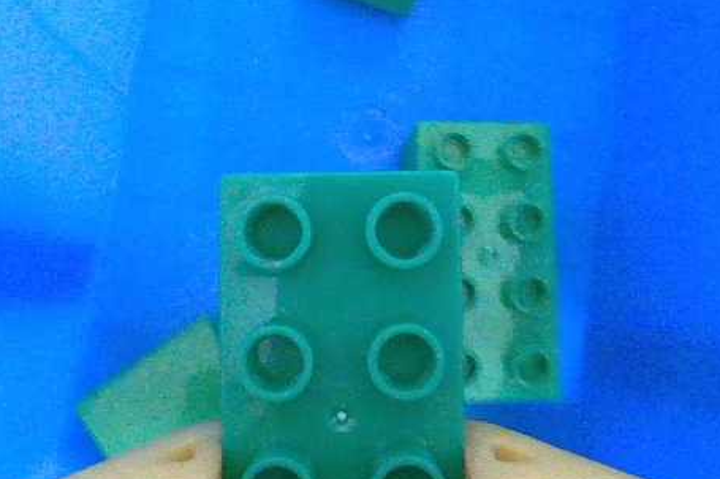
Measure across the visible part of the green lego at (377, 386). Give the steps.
True size ≈ 3.0 cm
Edge pixels: (224, 389), (463, 385)
Size in pixels = √((463 - 224)² + (389 - 385)²) = 239 px
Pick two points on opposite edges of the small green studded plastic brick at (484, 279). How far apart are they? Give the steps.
True size ≈ 6.2 cm
Edge pixels: (478, 123), (490, 399)
Size in pixels = √((490 - 478)² + (399 - 123)²) = 276 px
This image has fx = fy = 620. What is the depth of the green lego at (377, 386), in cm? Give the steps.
Distance = focal length × true size / size in pixels = 620 × 3.0 / 239 = 7.8 cm
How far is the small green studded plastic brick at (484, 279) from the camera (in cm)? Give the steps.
Distance = focal length × true size / size in pixels = 620 × 6.2 / 276 = 13.9 cm
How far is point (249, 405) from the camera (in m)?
0.077
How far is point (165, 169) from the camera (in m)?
0.158
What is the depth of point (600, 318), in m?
0.154
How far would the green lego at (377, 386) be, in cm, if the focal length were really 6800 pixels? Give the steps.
Distance = focal length × true size / size in pixels = 6800 × 3.0 / 239 = 85.4 cm
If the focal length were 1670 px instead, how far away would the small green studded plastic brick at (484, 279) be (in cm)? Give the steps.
Distance = focal length × true size / size in pixels = 1670 × 6.2 / 276 = 37.5 cm
